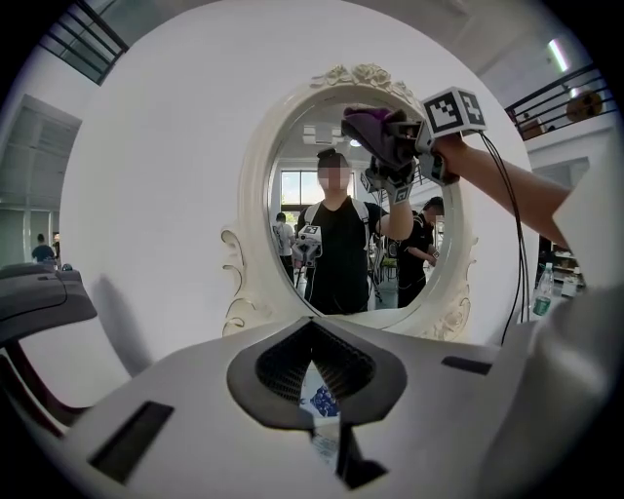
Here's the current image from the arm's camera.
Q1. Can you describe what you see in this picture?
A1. A person with a hand-held gripper holds a purple cloth up against an ornate oval mirror, which reflects them and other people in a bright indoor space.

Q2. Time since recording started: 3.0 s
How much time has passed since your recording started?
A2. 3.0 s

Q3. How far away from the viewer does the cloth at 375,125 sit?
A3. ~234 mm

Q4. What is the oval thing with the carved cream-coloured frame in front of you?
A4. A mirror

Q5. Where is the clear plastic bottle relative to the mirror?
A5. The bottle is to the right of the mirror.

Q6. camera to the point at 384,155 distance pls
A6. ~266 mm

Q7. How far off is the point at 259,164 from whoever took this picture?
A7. ~230 mm

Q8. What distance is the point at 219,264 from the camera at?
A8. ~252 mm

